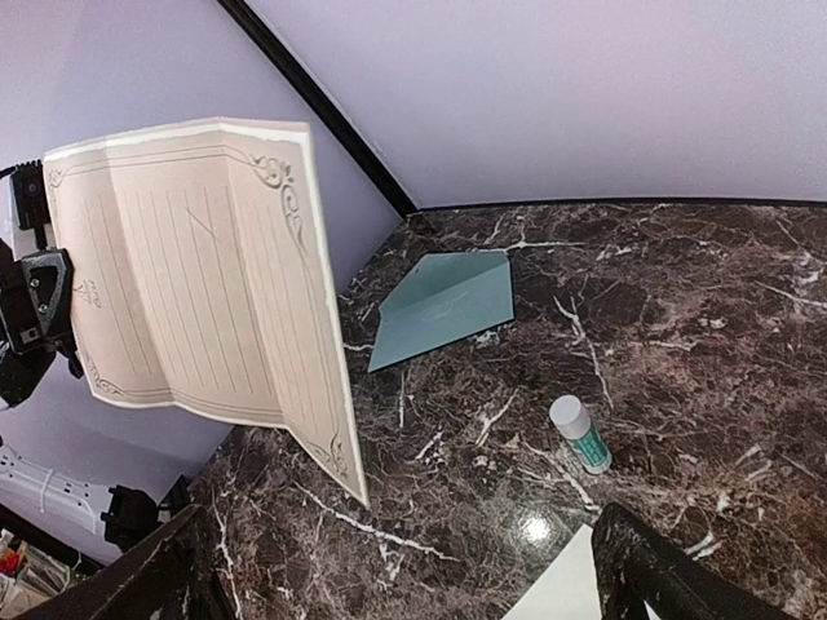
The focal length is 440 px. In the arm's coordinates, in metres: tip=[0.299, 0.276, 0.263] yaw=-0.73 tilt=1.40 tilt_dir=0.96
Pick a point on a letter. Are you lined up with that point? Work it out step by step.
Letter: at (195, 271)
Going straight down, the gripper lands: below the image
Offset right in the image ≈ -0.100 m
Offset up in the image ≈ 0.142 m
Image right, in the arm's axes = (cos(yaw), sin(yaw)) = (cos(-0.73), sin(-0.73)) = (0.745, -0.667)
Image up, in the arm's axes = (-sin(yaw), cos(yaw)) = (0.667, 0.745)
Move = offset right × image right + offset up × image up = -0.100 × (0.745, -0.667) + 0.142 × (0.667, 0.745) = (0.020, 0.172) m
Goal = tip + move = (0.299, 0.276) + (0.020, 0.172) = (0.319, 0.448) m
Length of the move = √(0.020² + 0.172²) = 0.173 m
Lined up (within 0.02 m)? 0.173 ≥ 0.02, so no
